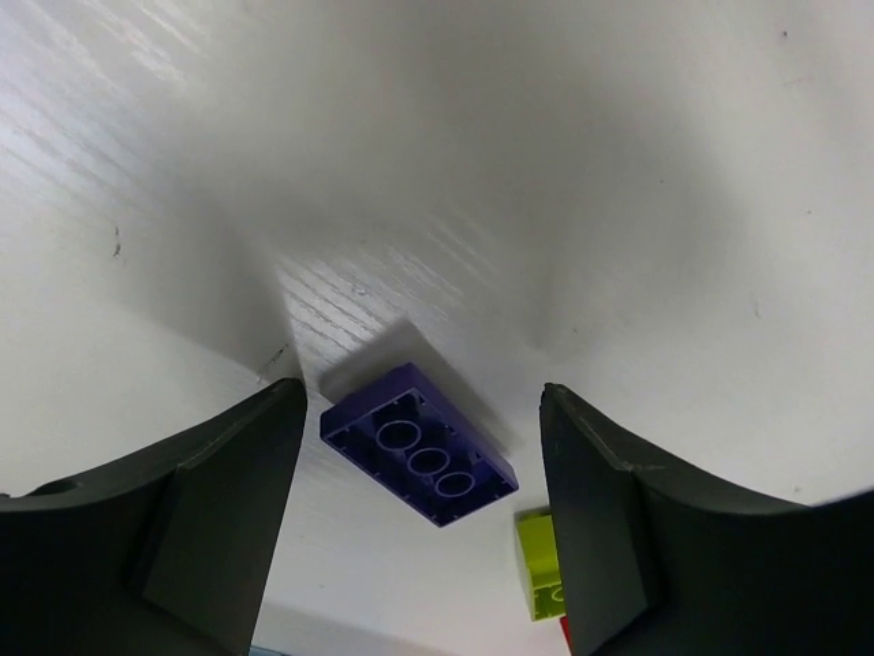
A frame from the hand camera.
Going straight to the dark blue lego @ (399,429) from the yellow-green lego @ (533,526), does the wrist move toward the image's left or right side?
Left
Pushing the yellow-green lego @ (533,526) away from the dark blue lego @ (399,429): right or left, camera view?
Right
